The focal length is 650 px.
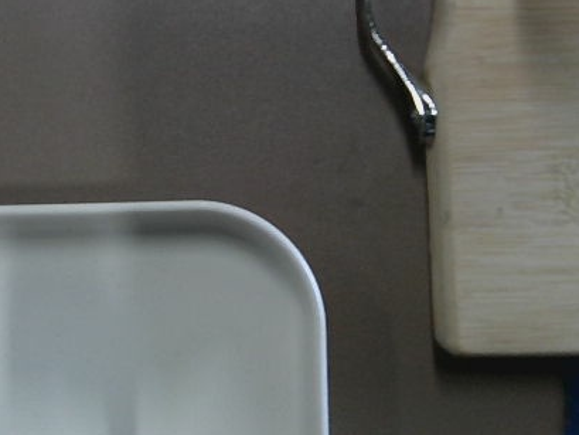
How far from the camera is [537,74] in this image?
0.591 feet

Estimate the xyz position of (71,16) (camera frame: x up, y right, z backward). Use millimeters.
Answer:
(60, -65, -190)

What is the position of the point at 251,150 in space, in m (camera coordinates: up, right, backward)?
(0.020, -0.011, -0.192)

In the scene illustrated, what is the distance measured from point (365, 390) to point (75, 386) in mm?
84

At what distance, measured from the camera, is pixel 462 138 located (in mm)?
180

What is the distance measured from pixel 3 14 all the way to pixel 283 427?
5.79 inches

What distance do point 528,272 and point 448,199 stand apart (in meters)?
0.03

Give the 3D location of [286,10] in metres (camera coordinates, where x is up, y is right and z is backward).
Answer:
(0.061, -0.001, -0.192)

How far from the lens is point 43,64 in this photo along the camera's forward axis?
19.0 centimetres

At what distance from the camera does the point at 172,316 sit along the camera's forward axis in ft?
0.62

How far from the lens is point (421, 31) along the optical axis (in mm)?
193

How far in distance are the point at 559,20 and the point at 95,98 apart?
0.13 metres

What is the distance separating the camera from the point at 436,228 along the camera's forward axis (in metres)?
0.18

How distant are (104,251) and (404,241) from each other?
88mm

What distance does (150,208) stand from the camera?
0.18m

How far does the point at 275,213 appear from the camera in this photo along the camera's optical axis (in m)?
0.19

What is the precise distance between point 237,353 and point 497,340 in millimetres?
71

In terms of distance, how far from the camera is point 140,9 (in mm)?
191
